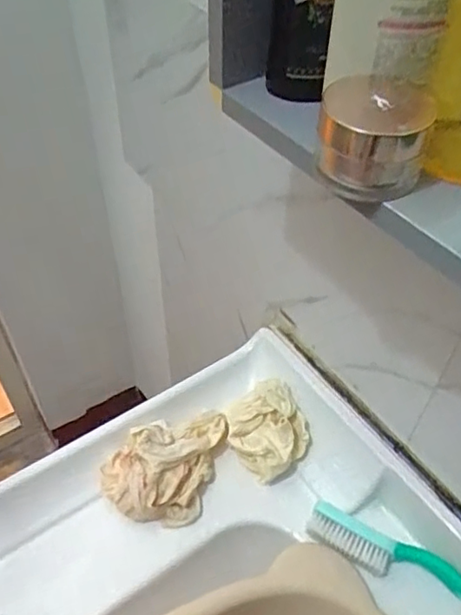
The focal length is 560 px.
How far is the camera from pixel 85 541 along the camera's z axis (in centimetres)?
57.2

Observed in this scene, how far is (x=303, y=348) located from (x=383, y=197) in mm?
367

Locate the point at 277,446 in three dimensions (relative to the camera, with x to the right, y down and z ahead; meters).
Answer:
(0.049, 0.144, 0.586)

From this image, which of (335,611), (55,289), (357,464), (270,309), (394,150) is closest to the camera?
(394,150)

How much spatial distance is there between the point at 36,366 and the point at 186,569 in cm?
95.9

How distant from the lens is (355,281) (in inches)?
21.50

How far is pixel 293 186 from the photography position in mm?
537

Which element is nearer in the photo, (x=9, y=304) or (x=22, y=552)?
(x=22, y=552)

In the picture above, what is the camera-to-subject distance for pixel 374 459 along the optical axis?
58.2 centimetres

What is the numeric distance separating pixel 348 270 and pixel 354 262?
1.5cm

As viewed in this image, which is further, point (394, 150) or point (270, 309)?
point (270, 309)

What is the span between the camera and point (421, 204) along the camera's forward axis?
30.2 cm

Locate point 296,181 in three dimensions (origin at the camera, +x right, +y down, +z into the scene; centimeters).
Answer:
(6.3, -11.9, 53.1)

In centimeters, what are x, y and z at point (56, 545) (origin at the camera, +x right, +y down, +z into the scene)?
(-17.2, 23.5, 56.5)

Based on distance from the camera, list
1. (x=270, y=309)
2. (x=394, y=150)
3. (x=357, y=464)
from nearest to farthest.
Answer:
(x=394, y=150) → (x=357, y=464) → (x=270, y=309)

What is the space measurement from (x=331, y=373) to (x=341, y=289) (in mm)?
107

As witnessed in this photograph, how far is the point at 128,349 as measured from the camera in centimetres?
135.3

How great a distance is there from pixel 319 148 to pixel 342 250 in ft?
0.791

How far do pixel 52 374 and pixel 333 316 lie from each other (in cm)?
98.0

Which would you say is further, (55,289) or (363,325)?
(55,289)

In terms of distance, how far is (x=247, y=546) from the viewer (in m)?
0.573

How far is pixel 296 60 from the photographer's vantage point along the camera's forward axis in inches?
14.14

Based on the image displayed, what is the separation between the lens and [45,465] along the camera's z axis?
57.6 centimetres
